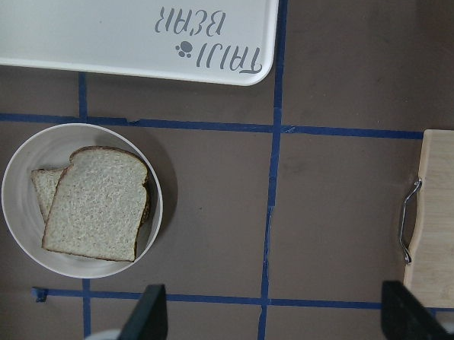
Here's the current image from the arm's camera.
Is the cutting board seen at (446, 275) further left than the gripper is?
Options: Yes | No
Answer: No
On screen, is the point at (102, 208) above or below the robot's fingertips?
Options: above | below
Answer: above
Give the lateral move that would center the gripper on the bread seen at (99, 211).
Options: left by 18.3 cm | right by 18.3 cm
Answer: left by 18.3 cm
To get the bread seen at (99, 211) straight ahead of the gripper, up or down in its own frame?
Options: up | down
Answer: down
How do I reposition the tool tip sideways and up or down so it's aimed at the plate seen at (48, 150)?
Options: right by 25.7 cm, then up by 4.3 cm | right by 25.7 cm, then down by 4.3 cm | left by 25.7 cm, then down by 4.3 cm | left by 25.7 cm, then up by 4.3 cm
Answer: left by 25.7 cm, then up by 4.3 cm
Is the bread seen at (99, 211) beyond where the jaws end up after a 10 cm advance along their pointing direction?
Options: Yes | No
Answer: Yes
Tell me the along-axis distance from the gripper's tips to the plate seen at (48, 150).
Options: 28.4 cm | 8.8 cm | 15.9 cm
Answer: 28.4 cm
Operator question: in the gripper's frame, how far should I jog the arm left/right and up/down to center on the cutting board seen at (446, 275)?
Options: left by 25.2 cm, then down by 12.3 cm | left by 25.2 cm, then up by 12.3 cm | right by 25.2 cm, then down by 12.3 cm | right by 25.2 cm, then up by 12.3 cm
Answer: right by 25.2 cm, then down by 12.3 cm
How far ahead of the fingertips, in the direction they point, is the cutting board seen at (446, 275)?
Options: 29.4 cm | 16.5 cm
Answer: 29.4 cm
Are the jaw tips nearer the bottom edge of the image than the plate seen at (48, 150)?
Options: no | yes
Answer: yes
